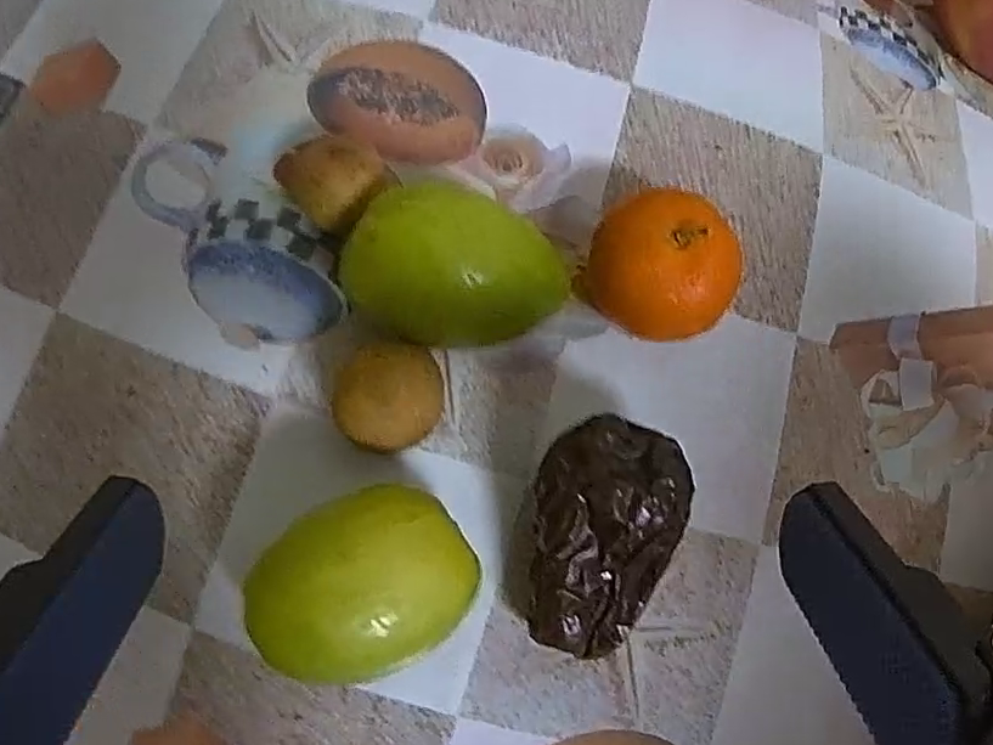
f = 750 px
**Question:** Quick one: is the orange seen at column 665, row 257 under 0.02 metres wide? (yes/no)
**Answer:** no

**Question:** Quick one: depth of the green fruit seen at column 374, row 575? Report lengths in metres.
**Answer:** 0.133 metres

**Question:** The green fruit seen at column 374, row 575 to the orange seen at column 665, row 257, how far? Report lengths in metres.
**Answer:** 0.097 metres

**Question:** distance from camera to the orange seen at column 665, row 257? Report lengths in metres.
**Answer:** 0.172 metres

